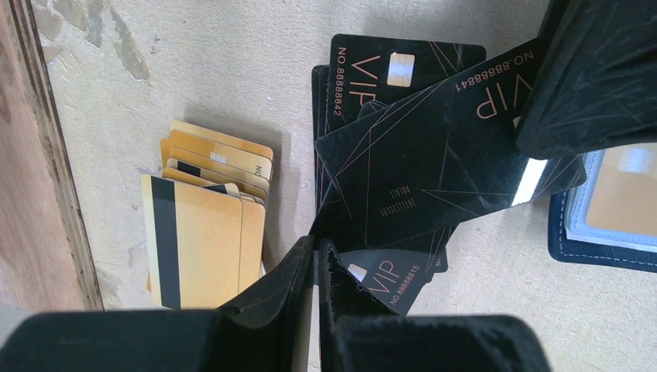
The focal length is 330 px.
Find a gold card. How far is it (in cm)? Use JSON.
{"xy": [222, 153], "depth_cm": 16.0}
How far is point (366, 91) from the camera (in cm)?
12.3
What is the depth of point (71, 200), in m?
0.208
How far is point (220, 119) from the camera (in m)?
0.169
